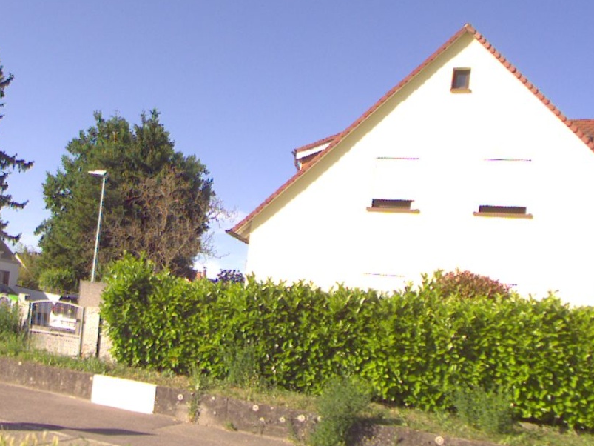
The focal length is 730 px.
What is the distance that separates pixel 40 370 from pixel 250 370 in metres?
3.00

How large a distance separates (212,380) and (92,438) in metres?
2.75

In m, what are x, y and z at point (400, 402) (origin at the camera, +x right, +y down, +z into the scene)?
(1.24, 2.11, 9.15)

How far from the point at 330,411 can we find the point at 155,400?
7.78 feet

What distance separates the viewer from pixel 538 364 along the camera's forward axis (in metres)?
8.68

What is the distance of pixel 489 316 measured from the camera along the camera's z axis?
8.99 m

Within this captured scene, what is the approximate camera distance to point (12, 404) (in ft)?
27.1

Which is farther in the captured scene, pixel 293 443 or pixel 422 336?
pixel 422 336

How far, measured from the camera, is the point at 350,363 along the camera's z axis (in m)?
9.29

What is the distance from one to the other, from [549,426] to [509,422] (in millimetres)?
893

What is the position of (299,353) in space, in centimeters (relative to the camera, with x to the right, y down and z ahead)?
(2, 159, 936)

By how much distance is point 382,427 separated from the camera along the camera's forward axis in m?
8.15

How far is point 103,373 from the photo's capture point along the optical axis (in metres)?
9.59

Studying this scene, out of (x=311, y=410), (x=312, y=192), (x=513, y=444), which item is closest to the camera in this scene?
(x=513, y=444)

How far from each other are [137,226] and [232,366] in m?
37.0

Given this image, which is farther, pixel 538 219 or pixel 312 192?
pixel 312 192

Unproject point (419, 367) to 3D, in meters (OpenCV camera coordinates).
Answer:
(1.43, 1.66, 9.00)

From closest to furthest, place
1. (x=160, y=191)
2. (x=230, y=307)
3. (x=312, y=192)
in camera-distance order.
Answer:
1. (x=230, y=307)
2. (x=312, y=192)
3. (x=160, y=191)

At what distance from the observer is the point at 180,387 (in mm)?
9251

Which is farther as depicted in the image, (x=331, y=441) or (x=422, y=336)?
(x=422, y=336)

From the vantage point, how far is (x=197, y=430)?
8.26 metres

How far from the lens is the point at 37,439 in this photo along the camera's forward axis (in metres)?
6.43

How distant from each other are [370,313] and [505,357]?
61.5 inches
